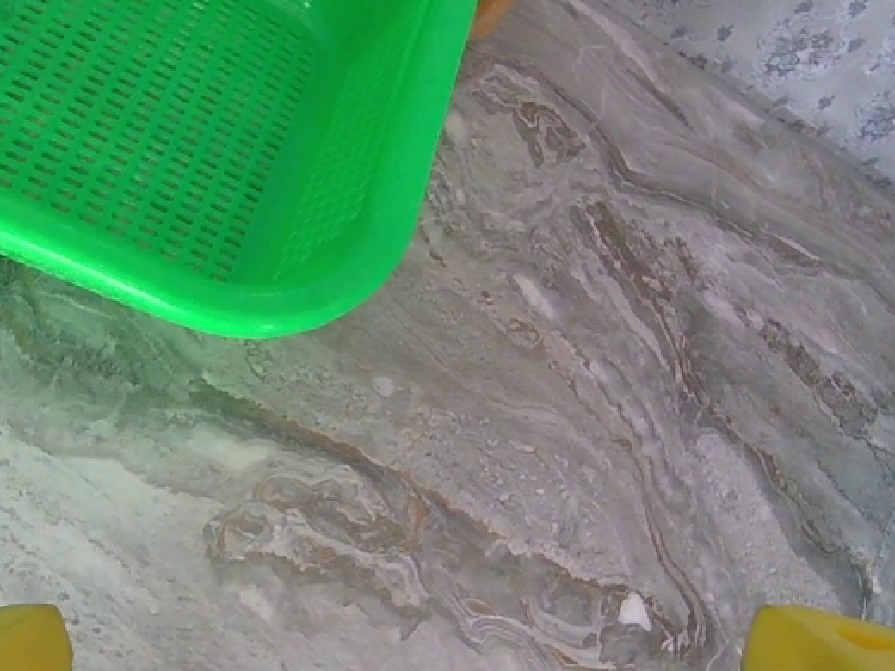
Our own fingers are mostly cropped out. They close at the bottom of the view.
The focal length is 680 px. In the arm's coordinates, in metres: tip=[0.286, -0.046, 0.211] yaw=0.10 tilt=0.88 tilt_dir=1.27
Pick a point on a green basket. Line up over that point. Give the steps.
Green basket: pixel (202, 148)
Where the gripper would land: (189, 636)
Offset right in the image ≈ -0.019 m
Offset up in the image ≈ 0.214 m
Image right, in the arm's axes = (cos(yaw), sin(yaw)) = (cos(0.10), sin(0.10)) = (0.995, 0.100)
Image up, in the arm's axes = (-sin(yaw), cos(yaw)) = (-0.100, 0.995)
Move = offset right × image right + offset up × image up = -0.019 × (0.995, 0.100) + 0.214 × (-0.100, 0.995) = (-0.040, 0.211) m
Target = tip + move = (0.286, -0.046) + (-0.040, 0.211) = (0.246, 0.165) m
Length of the move = √((-0.040)² + 0.211²) = 0.215 m
Lined up before moving (within 0.02 m)? 0.215 ≥ 0.02, so no
